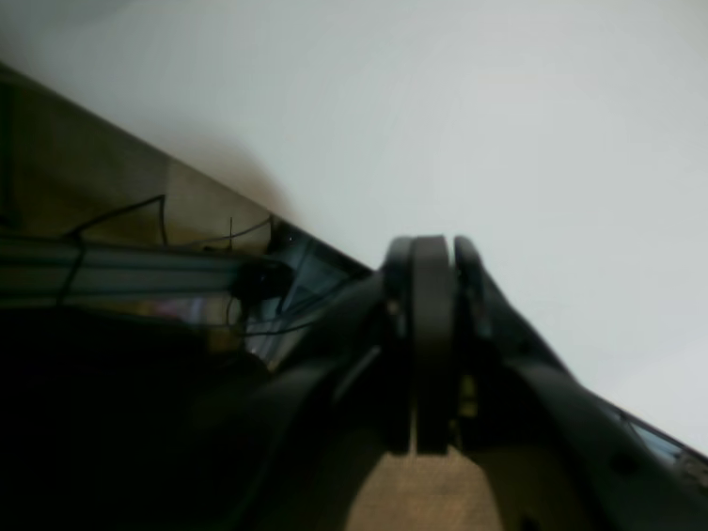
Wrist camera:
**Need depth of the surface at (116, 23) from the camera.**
22.8 cm

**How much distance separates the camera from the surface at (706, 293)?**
15.6 cm

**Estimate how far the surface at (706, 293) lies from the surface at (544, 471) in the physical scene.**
13.1 cm

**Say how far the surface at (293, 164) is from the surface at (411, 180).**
4.6 cm

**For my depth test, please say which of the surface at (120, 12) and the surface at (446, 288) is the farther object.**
the surface at (120, 12)

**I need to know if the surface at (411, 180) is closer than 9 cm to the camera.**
nope

